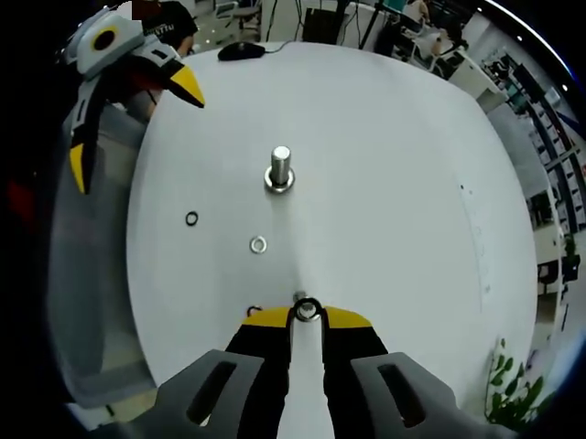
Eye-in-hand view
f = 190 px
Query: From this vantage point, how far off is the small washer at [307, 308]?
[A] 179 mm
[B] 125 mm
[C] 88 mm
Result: [B] 125 mm
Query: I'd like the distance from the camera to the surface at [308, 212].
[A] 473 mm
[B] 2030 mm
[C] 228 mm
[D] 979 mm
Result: [C] 228 mm
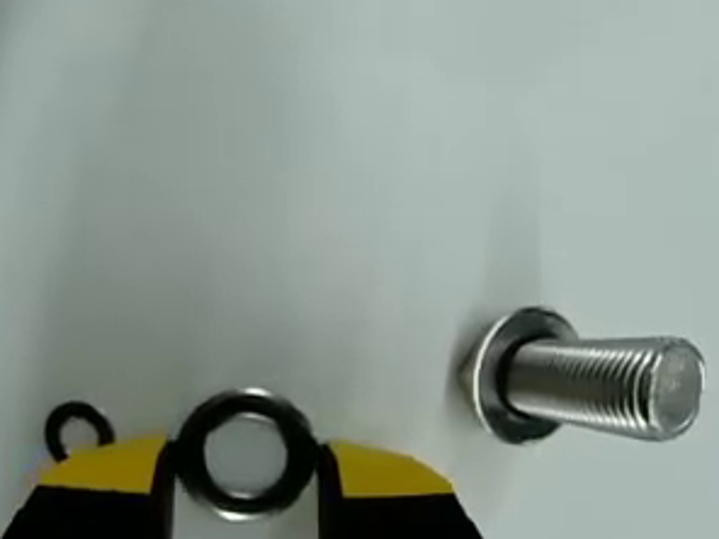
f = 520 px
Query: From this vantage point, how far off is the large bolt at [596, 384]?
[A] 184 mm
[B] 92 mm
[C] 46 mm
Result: [B] 92 mm
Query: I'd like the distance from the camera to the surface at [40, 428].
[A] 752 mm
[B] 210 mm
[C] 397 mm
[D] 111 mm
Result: [D] 111 mm
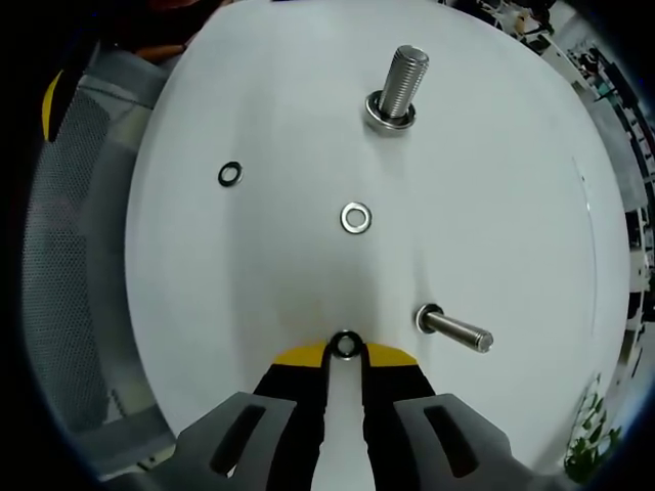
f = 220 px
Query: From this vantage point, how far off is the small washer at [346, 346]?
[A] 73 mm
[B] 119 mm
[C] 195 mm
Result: [B] 119 mm
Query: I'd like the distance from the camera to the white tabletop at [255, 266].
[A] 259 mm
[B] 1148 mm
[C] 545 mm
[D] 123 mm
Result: [D] 123 mm
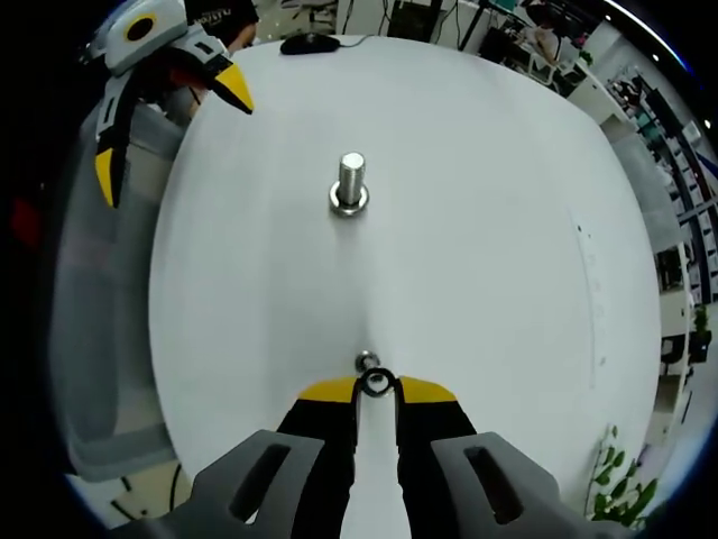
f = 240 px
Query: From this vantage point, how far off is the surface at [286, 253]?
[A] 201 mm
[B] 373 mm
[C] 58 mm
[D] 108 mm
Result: [A] 201 mm
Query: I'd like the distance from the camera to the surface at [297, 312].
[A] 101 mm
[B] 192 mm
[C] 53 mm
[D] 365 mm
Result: [B] 192 mm
